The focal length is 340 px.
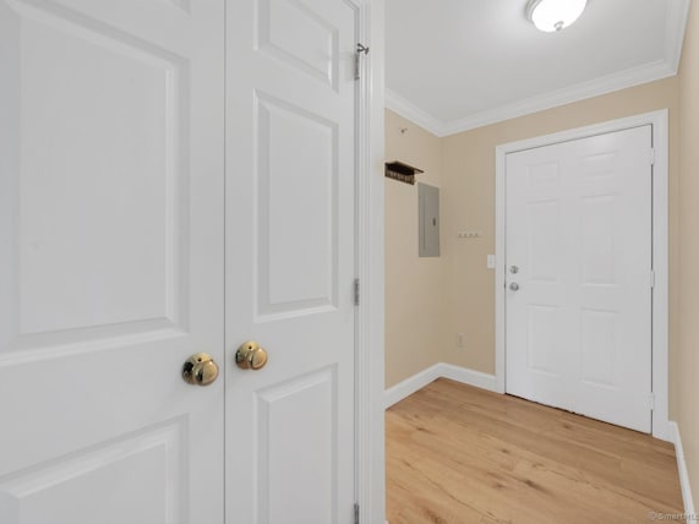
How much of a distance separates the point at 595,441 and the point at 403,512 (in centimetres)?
141

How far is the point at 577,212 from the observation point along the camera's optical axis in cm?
241

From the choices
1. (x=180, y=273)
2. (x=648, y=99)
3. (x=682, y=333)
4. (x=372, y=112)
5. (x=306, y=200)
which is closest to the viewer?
(x=180, y=273)

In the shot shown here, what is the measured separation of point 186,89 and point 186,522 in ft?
3.20

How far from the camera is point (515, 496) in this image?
1.63m

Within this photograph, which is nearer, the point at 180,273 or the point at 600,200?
the point at 180,273

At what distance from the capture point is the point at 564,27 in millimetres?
1754

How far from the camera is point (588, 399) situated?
2.37 m

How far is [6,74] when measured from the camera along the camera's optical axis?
1.89 ft

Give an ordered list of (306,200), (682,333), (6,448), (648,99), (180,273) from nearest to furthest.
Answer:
(6,448) < (180,273) < (306,200) < (682,333) < (648,99)

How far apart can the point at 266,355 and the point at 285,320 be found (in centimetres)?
11

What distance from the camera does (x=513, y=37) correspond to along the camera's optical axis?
187cm

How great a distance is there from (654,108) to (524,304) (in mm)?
1545

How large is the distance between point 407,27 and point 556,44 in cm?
89

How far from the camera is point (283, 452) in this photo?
97 cm

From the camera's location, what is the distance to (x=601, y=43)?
1904 millimetres

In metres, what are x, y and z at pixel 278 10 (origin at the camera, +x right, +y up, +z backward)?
(-0.20, 0.70, -0.95)

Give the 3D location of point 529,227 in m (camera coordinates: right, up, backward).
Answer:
(1.43, 0.28, -2.64)

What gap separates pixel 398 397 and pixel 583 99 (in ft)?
8.58

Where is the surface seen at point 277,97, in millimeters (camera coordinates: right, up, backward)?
(-200, 459, -951)

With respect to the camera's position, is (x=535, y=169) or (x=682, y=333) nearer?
(x=682, y=333)

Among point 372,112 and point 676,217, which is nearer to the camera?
point 372,112

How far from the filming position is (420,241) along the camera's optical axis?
9.58 ft
